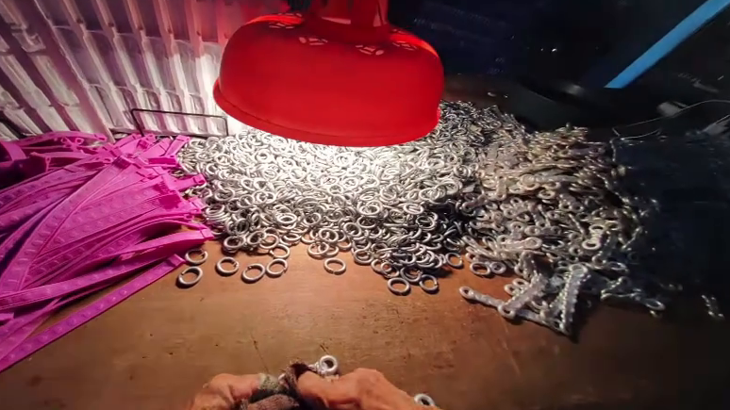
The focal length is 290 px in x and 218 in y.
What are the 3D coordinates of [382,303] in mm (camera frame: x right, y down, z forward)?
(20, 172, 386)

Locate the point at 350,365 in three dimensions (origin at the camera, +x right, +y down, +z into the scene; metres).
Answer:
(-0.019, 0.239, 0.319)

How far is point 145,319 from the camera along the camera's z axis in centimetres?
29.5

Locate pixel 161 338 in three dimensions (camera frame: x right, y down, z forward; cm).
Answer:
(-22.6, 19.7, 28.7)

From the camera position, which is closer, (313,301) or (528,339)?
(313,301)

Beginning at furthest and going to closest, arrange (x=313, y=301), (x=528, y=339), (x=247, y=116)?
(x=528, y=339), (x=313, y=301), (x=247, y=116)

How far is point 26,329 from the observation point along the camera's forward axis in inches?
9.86

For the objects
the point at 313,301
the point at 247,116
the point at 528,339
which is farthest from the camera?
the point at 528,339

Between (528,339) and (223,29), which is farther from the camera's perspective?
(528,339)

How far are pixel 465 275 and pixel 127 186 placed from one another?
0.510 metres

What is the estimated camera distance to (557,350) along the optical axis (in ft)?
1.332

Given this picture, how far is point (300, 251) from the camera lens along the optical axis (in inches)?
16.15

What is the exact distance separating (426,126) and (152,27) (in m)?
0.373

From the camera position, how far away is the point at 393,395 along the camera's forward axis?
22.3cm

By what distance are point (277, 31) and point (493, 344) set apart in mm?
519

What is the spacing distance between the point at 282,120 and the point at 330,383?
298 mm

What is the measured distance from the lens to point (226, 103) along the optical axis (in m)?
0.291

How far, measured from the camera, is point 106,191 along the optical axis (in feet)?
1.069

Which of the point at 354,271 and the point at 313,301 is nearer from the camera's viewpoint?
the point at 313,301

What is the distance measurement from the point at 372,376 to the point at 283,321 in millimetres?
139

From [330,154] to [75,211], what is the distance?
1.208 feet

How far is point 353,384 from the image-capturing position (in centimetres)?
21.9

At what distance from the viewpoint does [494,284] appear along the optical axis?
1.520ft
